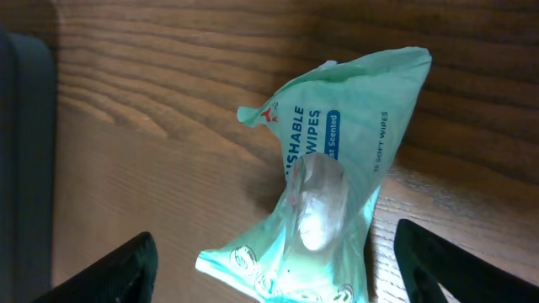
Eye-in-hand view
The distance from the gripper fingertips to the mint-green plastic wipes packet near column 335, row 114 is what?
approx 0.054 m

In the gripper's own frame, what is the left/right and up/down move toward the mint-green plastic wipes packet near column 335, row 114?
0.025 m right, 0.042 m up

